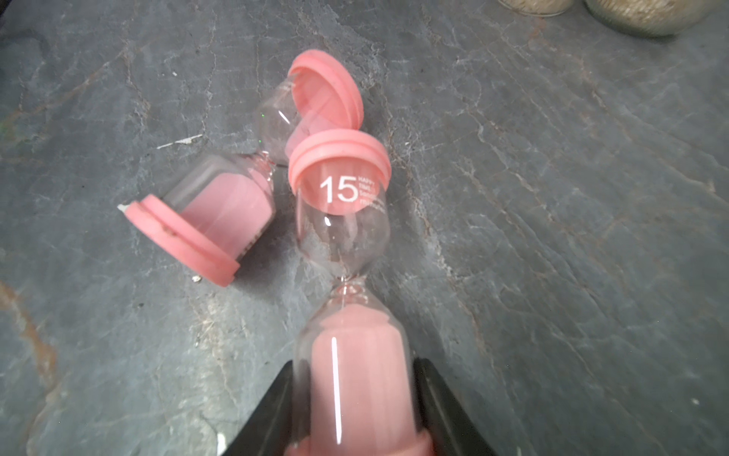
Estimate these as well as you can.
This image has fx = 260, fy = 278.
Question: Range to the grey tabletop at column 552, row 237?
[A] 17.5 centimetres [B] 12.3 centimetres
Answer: [B] 12.3 centimetres

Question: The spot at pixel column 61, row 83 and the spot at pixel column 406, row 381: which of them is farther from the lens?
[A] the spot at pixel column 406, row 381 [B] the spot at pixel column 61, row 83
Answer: [B] the spot at pixel column 61, row 83

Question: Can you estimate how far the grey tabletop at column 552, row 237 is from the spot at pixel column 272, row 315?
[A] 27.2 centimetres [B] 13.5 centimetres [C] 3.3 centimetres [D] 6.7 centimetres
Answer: [B] 13.5 centimetres

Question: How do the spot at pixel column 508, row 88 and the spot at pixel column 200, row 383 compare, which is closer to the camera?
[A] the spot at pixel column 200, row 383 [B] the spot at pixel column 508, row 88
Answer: [A] the spot at pixel column 200, row 383

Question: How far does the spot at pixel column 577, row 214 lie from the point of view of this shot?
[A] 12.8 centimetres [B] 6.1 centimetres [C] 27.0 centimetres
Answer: [A] 12.8 centimetres

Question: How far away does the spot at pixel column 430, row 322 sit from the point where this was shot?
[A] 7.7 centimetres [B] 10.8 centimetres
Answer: [B] 10.8 centimetres

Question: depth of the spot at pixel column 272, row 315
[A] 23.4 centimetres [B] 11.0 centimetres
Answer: [B] 11.0 centimetres

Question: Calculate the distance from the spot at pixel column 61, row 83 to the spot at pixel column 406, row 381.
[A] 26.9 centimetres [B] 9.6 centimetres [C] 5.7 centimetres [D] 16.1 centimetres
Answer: [A] 26.9 centimetres

